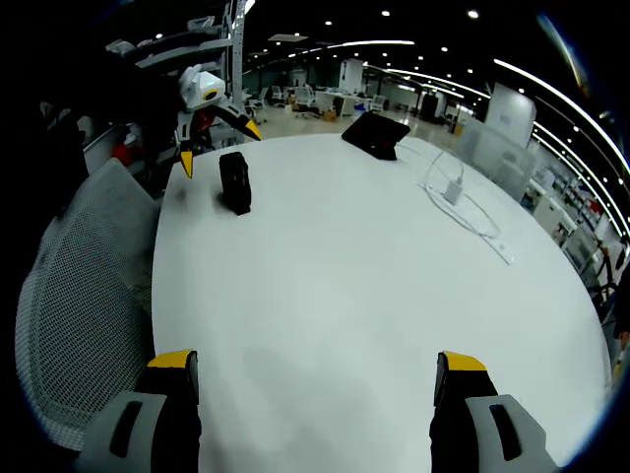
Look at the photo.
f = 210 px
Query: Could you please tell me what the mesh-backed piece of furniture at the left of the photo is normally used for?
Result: It is normally used for sitting on.
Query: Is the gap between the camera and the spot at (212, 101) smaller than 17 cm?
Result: nope
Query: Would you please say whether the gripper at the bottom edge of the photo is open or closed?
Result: It is open.
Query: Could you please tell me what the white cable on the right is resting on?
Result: The white cable is resting on the white table.
